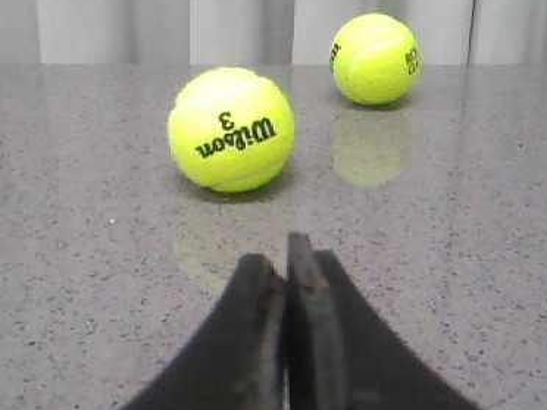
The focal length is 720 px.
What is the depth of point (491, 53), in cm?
67.8
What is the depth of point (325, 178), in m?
0.428
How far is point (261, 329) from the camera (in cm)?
9.4
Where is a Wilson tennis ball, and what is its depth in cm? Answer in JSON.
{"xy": [231, 121], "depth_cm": 37.7}
